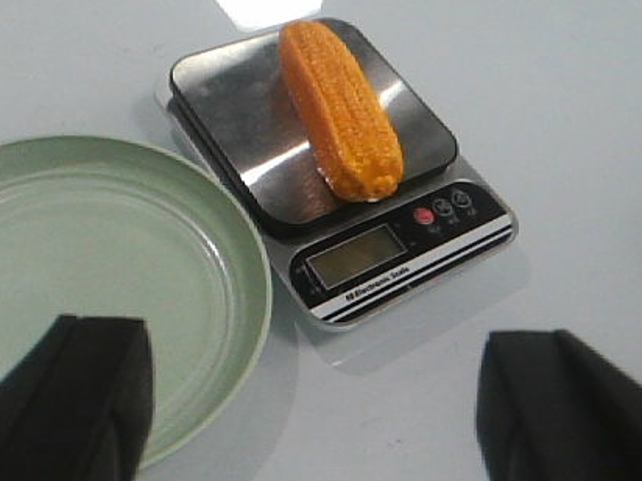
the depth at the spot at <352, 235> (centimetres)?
42 cm.

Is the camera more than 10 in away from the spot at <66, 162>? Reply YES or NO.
YES.

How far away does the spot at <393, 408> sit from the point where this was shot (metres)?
0.39 m.

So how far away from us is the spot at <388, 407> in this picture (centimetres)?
39 cm.

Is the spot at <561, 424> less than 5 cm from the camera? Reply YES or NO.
NO.

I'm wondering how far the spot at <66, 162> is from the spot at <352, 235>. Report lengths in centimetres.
16 cm.

